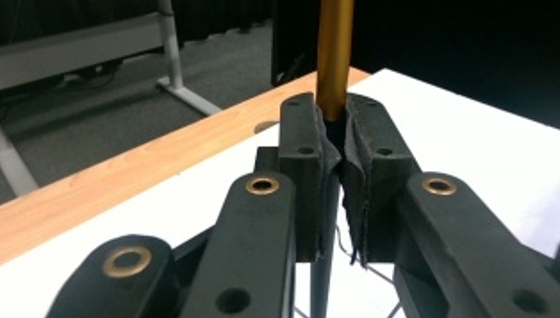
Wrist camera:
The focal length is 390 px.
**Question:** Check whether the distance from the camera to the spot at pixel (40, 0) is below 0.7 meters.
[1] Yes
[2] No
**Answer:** 2

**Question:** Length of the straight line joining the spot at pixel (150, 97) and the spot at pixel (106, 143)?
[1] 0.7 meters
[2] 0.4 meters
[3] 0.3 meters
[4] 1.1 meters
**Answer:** 2

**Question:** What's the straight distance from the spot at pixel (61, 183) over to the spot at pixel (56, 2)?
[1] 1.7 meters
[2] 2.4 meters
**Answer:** 1

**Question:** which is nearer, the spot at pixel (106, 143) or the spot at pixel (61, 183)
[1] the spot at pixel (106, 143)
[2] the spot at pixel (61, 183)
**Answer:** 2

